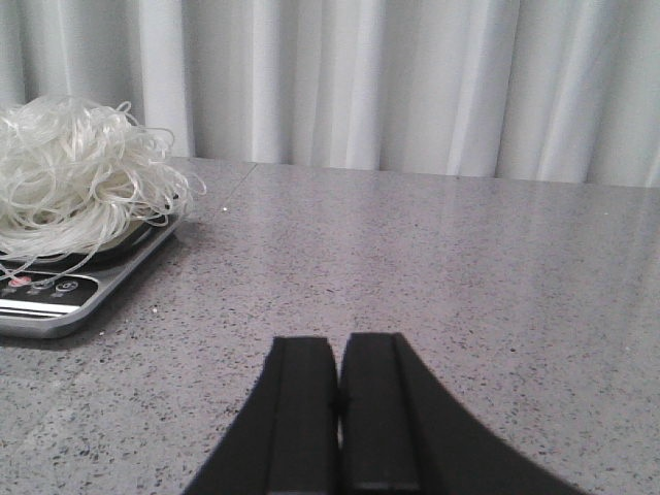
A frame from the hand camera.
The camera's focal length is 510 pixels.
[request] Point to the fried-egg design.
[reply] I'd need a view that shows the fried-egg design, and this one doesn't.
[request] Can you see a scale? Return a boolean.
[reply] true
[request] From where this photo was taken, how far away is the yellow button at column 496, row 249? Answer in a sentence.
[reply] There isn't a yellow button in this view.
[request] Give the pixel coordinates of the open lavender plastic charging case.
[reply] I don't see an open lavender plastic charging case.
